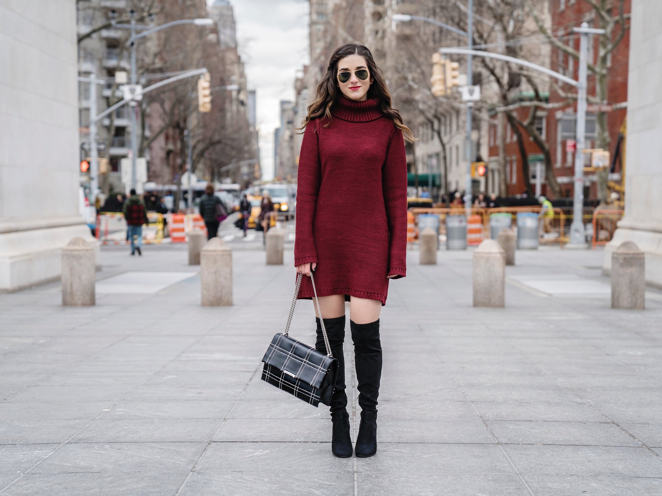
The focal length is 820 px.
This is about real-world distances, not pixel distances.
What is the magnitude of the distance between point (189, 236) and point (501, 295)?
935cm

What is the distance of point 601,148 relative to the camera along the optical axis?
28812 millimetres

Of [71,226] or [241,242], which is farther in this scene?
[241,242]

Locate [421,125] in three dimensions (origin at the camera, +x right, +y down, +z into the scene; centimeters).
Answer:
(692, -939, 6216)

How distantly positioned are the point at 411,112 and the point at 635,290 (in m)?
45.1

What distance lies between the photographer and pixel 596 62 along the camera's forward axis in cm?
3877

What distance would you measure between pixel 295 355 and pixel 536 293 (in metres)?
9.30

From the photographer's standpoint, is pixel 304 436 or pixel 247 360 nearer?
pixel 304 436

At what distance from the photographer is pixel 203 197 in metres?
20.3

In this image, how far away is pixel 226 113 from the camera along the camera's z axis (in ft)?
240

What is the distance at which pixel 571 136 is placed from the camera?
87.6ft

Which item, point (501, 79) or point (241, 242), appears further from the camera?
point (501, 79)

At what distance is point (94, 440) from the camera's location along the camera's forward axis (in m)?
4.66

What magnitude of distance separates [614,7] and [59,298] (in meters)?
30.6

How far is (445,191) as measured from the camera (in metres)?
55.9

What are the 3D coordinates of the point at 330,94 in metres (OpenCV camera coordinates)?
(0.00, -0.80, 4.23)

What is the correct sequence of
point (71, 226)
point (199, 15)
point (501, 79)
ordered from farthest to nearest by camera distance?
point (199, 15) > point (501, 79) > point (71, 226)

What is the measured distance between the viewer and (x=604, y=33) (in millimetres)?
26325

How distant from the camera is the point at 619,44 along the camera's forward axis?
117 feet

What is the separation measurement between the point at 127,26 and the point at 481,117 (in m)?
15.7

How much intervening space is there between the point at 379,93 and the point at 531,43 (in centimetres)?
3238

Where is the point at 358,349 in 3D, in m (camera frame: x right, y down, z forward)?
(0.15, 0.54, 4.31)

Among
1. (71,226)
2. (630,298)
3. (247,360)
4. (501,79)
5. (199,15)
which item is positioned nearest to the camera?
(247,360)
